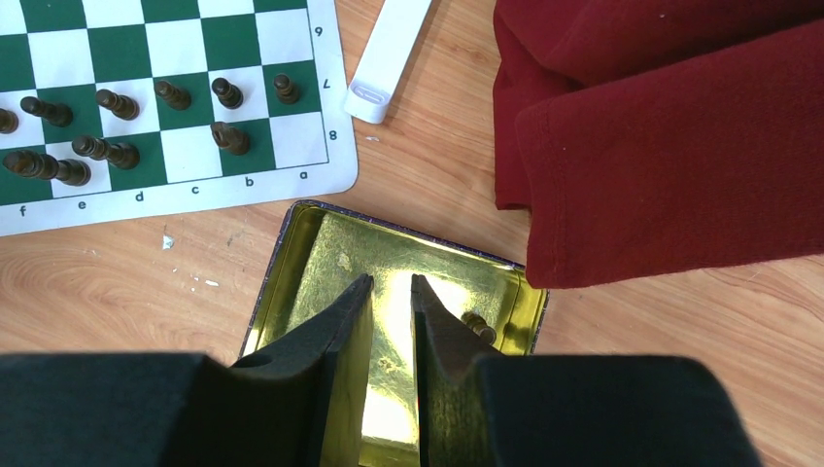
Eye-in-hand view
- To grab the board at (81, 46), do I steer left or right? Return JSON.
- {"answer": "left"}
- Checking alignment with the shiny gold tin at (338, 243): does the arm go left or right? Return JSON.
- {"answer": "left"}
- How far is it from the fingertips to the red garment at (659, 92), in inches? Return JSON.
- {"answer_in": 4.1}
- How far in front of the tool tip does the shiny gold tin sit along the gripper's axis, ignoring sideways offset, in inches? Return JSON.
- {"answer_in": 4.1}
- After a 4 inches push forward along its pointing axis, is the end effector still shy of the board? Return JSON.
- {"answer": true}
